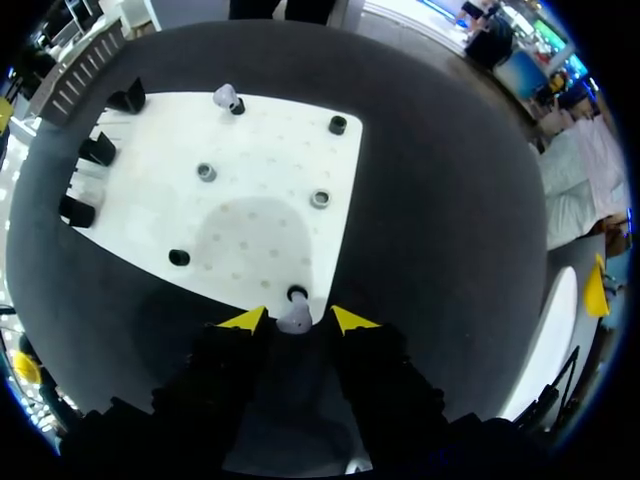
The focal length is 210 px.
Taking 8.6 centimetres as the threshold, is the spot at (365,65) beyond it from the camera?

Yep.

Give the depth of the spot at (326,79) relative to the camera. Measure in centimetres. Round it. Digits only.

16

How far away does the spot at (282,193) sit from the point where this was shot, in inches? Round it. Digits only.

5

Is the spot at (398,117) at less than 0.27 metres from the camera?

Yep.

